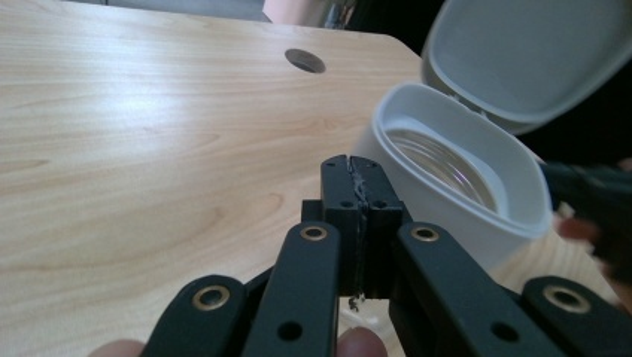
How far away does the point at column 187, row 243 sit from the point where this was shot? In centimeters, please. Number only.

16.9

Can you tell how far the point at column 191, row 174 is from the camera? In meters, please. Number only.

0.200

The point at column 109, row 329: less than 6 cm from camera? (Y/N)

N

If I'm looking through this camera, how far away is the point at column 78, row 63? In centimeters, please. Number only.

23.0

